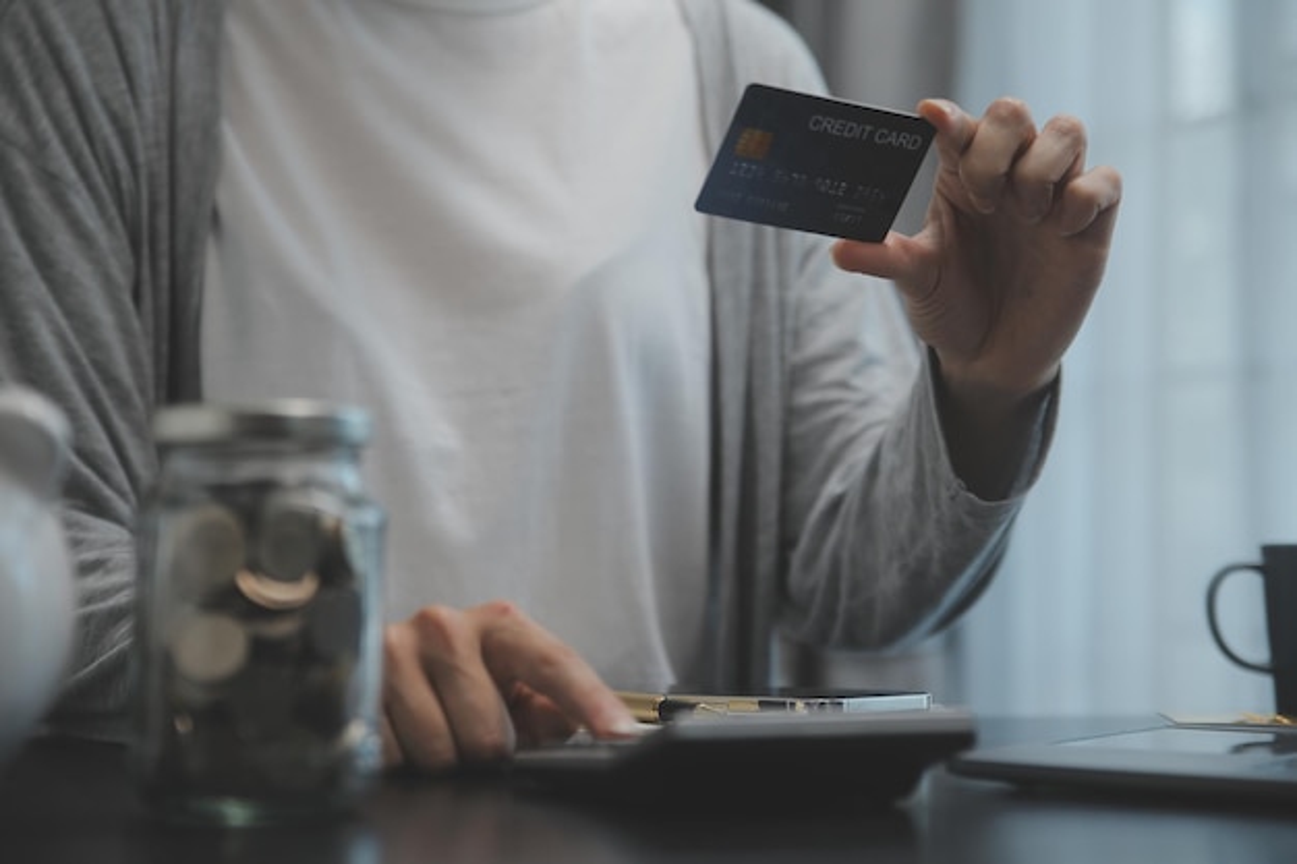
1. If I'm looking through this camera, how far away is the glass jar in centimetres? Roughly is fine. Tell me briefly.
Close to 74 centimetres.
2. How far from the camera would you say the jar lid rim is in centimetres? Roughly is fine. Answer in a sentence.
It's 73 centimetres away.
3. Work out how far the spot at pixel [262, 606] is from the camera's viewpoint. I need it in centimetres. Roughly is fine. Tell me briefly.
Maybe 74 centimetres.
4. Tell me whether the spot at pixel [241, 734] is closer to the camera than the spot at pixel [769, 197]. Reply YES or NO.
YES
5. the depth at the spot at pixel [411, 670] in centimetres? Roughly is fine. Answer in a sentence.
That's 96 centimetres.
